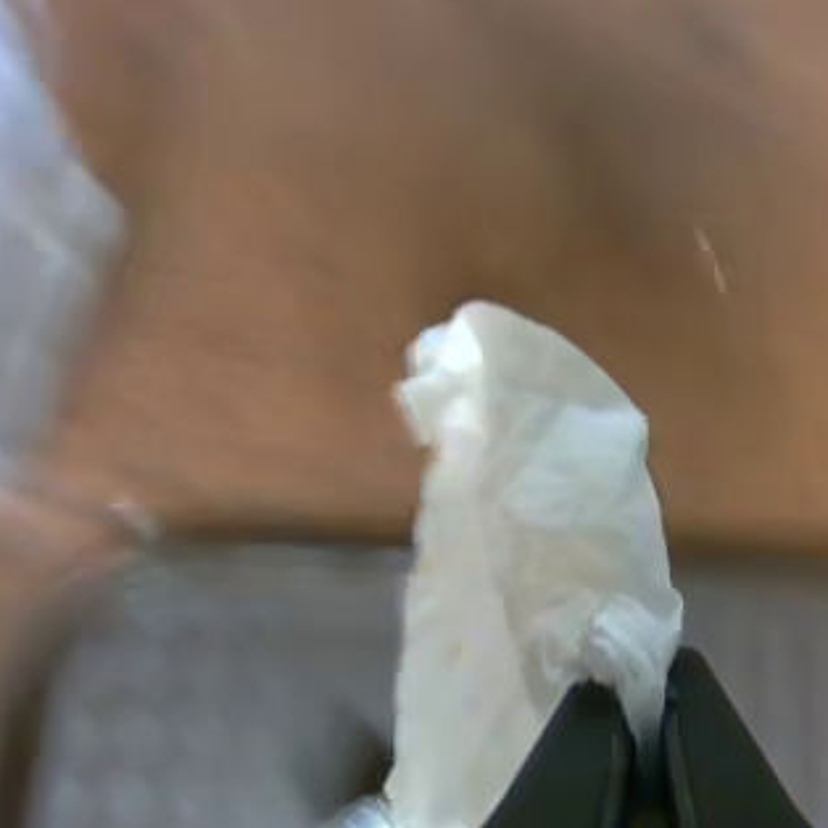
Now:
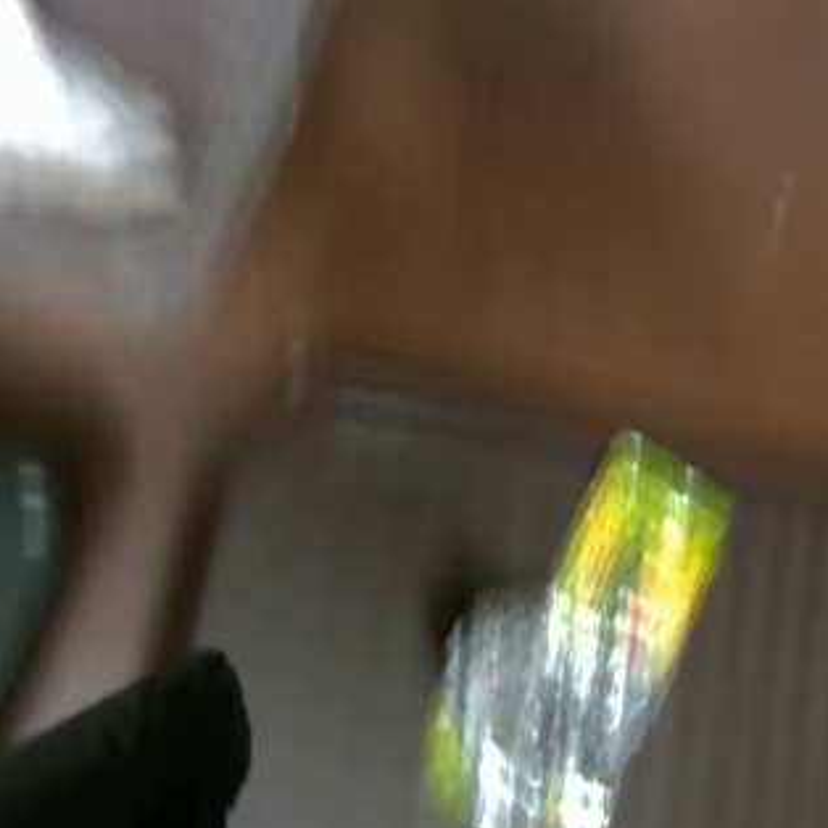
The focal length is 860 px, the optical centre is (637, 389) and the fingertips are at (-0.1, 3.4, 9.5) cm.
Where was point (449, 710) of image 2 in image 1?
out of view
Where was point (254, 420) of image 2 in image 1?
[79, 608]
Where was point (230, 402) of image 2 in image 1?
[50, 596]
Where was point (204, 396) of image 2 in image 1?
[24, 594]
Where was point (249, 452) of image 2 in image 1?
[79, 645]
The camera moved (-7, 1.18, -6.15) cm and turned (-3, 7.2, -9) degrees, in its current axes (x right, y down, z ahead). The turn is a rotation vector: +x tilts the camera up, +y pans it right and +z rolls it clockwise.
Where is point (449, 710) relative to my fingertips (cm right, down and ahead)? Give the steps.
Match in image 1: out of view, so can't triangulate
Depth ≈ 30.2 cm
Right of the camera = (x − centre x) × depth ÷ focal length = (449 − 637) × 30.2 ÷ 860 = -6.6 cm
Down from the camera = (y − centre y) × depth ÷ focal length = (710 − 389) × 30.2 ÷ 860 = 11.3 cm
Offset = (right, down, depth) − fingertips = (-6.6, 11.3, 30.2) − (-0.1, 3.4, 9.5) = (-6.5, 7.9, 20.7) cm
Between the fingers? no
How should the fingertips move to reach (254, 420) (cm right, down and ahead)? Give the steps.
Match in image 1: (79, 608)
Lens distortion: small
Without the rotation = (79, 608) rotated by (3, -7.2, 9) degrees = (-110, 474)
Disparity in x = -110 − 254 = -364 px
Pixels from centre = -110 − 637 = -747 px
Depth = (focal length × move right − pixels from centre × move ahead) ÷ disparity = (860 × (-7) − (-747) × (-6.15)) ÷ (-364) = (-6020 − 4594.05) ÷ (-364) = -10614.05 ÷ (-364) = 29.2 cm
Right of the camera = (x − centre x) × depth ÷ focal length = (254 − 637) × 29.2 ÷ 860 = -13.0 cm
Down from the camera = (y − centre y) × depth ÷ focal length = (420 − 389) × 29.2 ÷ 860 = 1.1 cm
Offset = (right, down, depth) − fingertips = (-13.0, 1.1, 29.2) − (-0.1, 3.4, 9.5) = (-12.9, -2.3, 19.7) cm
Between the fingers? no
